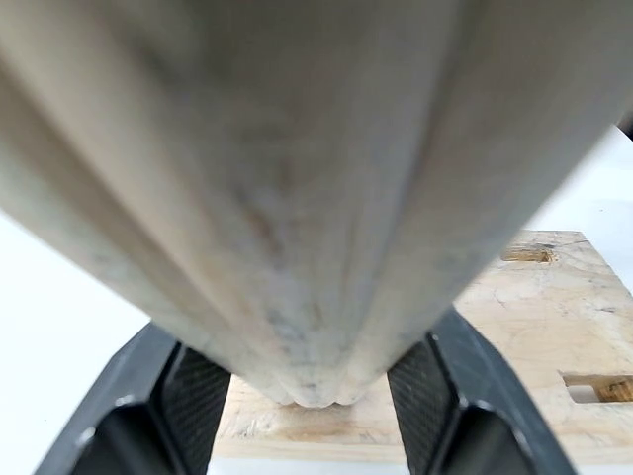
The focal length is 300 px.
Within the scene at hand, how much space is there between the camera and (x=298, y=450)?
9.6 centimetres

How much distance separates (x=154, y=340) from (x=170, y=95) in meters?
0.05

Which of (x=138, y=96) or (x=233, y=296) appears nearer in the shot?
(x=138, y=96)

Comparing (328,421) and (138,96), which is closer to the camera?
(138,96)

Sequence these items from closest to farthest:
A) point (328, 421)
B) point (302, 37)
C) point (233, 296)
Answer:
1. point (302, 37)
2. point (233, 296)
3. point (328, 421)

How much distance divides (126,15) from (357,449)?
114mm

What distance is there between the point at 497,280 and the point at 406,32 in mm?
160

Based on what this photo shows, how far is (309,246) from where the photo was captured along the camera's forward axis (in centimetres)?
4.0

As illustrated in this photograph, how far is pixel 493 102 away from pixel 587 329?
0.492 ft

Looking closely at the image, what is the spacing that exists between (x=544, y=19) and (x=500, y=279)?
156 millimetres

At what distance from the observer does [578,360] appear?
0.12 metres

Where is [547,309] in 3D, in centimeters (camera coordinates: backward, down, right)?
(-13.9, 2.6, 10.7)

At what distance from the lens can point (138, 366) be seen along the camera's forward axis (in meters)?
0.06

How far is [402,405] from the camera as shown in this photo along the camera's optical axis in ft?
0.23

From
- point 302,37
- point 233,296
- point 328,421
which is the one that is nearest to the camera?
point 302,37

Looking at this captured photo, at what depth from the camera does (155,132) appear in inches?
1.21

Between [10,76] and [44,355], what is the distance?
8.20 inches

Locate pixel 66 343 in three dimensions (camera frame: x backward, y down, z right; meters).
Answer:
(-0.178, 0.054, -0.148)

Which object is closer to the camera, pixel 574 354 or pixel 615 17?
pixel 615 17

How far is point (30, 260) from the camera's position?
222 mm

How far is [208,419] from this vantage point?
70 mm

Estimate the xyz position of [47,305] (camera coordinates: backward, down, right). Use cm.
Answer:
(-19.6, 3.4, -17.6)

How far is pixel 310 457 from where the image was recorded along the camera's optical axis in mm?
96
